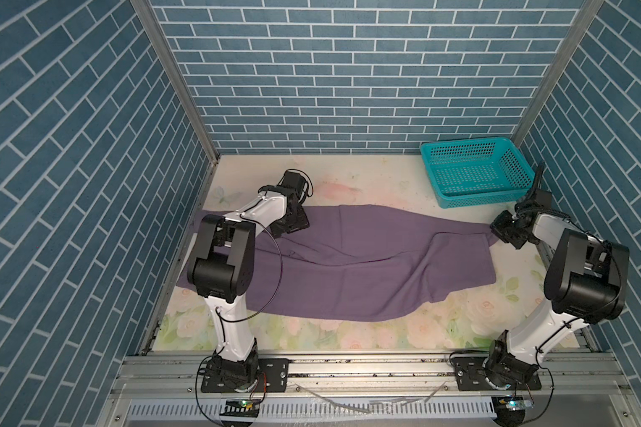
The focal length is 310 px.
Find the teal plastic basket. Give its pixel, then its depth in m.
(460, 172), 1.188 m
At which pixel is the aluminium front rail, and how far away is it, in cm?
(588, 375), 77.1 cm
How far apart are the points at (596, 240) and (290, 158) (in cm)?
101.2
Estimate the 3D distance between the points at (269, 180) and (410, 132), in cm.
56.3
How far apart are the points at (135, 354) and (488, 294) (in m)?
0.980
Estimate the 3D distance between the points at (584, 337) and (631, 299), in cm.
18.6
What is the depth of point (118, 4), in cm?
76.1
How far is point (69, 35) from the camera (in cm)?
62.0
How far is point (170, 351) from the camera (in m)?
0.795
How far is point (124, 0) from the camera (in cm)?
78.2
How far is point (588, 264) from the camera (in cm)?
53.9
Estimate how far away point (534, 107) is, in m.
1.073
